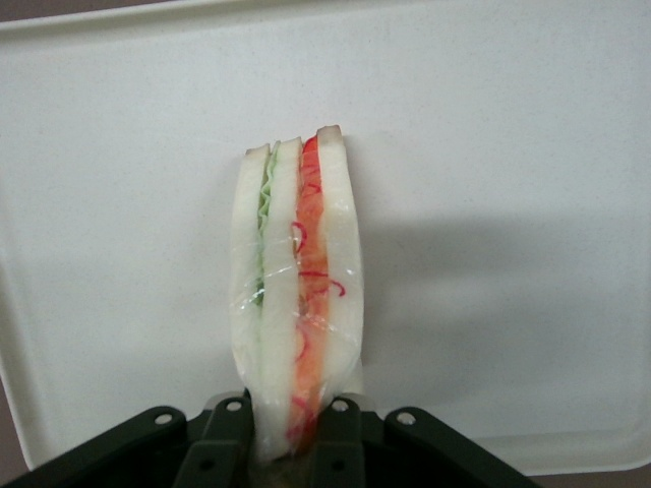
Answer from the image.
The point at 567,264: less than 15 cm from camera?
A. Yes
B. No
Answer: B
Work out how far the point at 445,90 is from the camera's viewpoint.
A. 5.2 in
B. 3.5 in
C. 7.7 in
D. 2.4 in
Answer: C
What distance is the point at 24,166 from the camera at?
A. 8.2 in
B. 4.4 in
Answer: A
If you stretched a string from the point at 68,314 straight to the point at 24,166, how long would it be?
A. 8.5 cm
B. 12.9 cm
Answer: A
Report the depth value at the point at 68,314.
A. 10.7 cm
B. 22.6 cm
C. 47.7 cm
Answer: B
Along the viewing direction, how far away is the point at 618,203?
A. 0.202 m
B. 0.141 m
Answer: A
